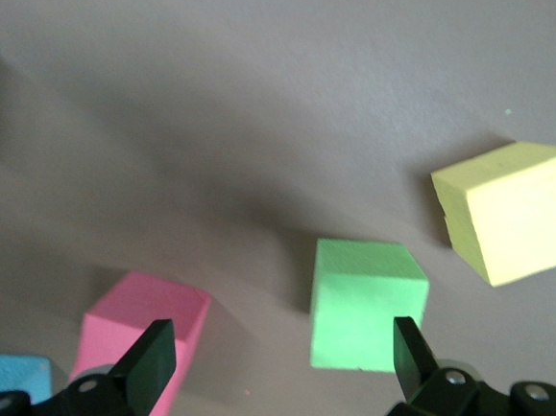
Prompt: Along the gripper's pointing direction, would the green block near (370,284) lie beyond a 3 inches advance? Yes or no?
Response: no

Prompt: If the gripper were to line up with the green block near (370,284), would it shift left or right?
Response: Looks like right.

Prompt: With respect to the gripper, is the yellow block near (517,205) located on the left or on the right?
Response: I'd say right.

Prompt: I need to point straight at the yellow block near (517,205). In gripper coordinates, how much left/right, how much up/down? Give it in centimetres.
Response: Move 11.9 centimetres to the right and 4.7 centimetres up.

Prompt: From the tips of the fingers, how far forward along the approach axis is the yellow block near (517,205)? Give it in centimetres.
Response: 3.3 centimetres more.

